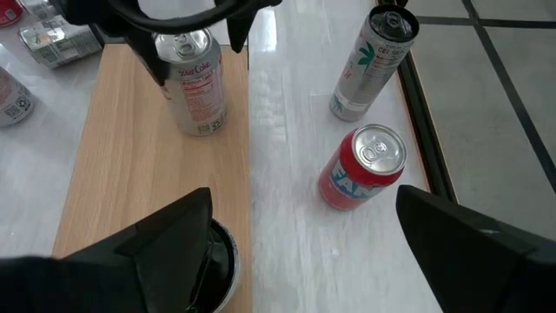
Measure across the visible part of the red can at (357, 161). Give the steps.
True size ≈ 6.1 cm
Endpoints: (343, 140), (378, 192)
Size in pixels = sqrt((378 - 343)^2 + (192 - 140)^2) = 63 px
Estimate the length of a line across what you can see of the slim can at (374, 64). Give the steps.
True size ≈ 5.4 cm
Endpoints: (351, 53), (392, 73)
Size in pixels = sqrt((392 - 351)^2 + (73 - 53)^2) = 46 px
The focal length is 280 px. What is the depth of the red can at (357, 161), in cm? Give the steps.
Distance from the camera = focal length * true size / size in pixels = 280 * 6.1 / 63 = 27.1 cm
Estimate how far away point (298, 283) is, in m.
0.328
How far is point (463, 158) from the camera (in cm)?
140.0
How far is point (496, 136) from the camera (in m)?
1.478
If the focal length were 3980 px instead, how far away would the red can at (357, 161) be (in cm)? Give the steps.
Distance from the camera = focal length * true size / size in pixels = 3980 * 6.1 / 63 = 385.4 cm
